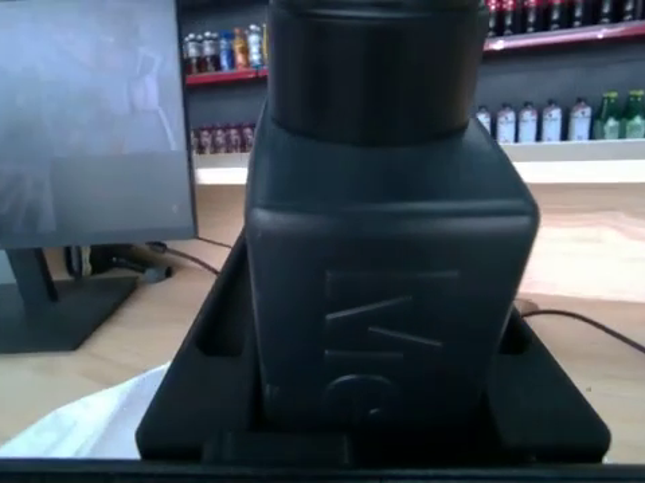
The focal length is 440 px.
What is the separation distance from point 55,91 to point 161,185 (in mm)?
168

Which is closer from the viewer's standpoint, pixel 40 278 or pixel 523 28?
pixel 40 278

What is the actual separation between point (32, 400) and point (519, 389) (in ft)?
1.484

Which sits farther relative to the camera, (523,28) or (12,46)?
(523,28)

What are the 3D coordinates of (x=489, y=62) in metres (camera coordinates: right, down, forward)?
(0.610, -0.655, 1.582)

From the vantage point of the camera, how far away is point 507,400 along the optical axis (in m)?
0.074

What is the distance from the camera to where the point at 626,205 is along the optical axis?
443mm

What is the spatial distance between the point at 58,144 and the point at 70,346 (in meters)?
0.238

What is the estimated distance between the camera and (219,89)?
184.1 centimetres

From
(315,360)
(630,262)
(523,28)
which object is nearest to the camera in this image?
(315,360)

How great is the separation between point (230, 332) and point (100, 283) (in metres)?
0.585

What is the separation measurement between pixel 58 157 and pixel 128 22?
17.8cm

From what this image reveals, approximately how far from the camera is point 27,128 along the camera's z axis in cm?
50.8

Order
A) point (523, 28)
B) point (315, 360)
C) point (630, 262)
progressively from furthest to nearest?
point (523, 28)
point (630, 262)
point (315, 360)

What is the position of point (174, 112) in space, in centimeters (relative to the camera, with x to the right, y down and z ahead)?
(-16.9, -14.7, 48.8)

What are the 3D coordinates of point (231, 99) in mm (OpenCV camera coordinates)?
(-389, -606, 1843)

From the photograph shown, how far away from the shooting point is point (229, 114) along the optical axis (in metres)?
1.869

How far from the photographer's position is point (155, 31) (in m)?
0.472

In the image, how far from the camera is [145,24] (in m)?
0.471

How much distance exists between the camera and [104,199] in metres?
0.504

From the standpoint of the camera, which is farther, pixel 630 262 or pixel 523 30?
pixel 523 30

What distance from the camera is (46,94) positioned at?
1.640 feet

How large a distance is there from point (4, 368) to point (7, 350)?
0.026 m
